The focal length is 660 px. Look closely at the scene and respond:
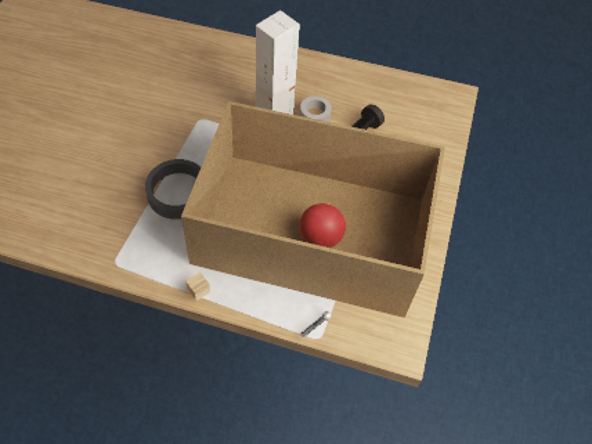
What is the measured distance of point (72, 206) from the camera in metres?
0.95

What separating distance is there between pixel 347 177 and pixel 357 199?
3.6 cm

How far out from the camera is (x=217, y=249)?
85.4 cm

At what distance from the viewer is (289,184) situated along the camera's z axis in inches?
38.91

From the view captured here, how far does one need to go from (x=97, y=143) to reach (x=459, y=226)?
1155 millimetres

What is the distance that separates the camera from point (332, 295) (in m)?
0.88

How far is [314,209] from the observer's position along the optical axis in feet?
2.93

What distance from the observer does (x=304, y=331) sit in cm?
85.3

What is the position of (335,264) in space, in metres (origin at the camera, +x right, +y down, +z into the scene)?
(0.048, 0.053, 0.813)

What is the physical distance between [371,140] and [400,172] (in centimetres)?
7.3

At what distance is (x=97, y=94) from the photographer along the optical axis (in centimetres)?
107.4

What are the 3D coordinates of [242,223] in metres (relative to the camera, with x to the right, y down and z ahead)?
(-0.077, 0.002, 0.946)

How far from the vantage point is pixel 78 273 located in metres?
0.89

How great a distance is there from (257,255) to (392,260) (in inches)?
7.90

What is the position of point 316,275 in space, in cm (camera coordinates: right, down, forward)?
(2.5, 6.9, 84.8)

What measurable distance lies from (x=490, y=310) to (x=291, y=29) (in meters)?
1.10

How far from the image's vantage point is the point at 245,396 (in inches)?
61.90
